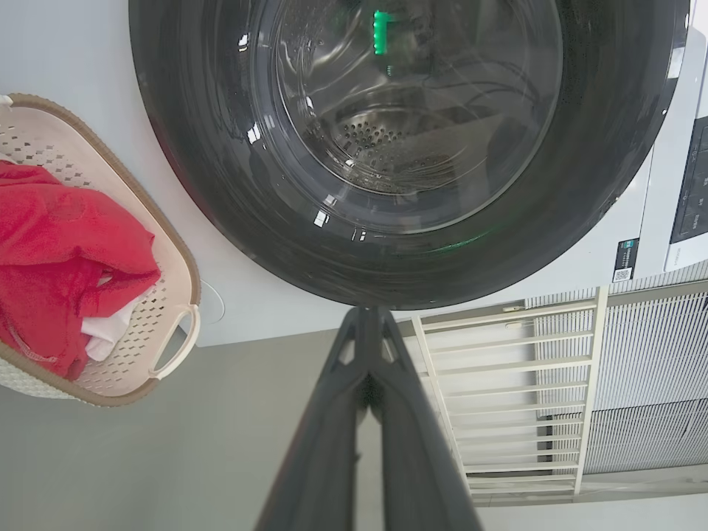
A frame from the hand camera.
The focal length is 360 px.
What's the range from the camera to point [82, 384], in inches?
~16.5 in
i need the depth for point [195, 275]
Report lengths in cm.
~51.5 cm
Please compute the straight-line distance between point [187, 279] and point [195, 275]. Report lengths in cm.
~1.4 cm
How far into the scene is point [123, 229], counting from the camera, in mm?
~411 mm
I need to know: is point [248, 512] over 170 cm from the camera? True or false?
false
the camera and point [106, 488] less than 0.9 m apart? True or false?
true
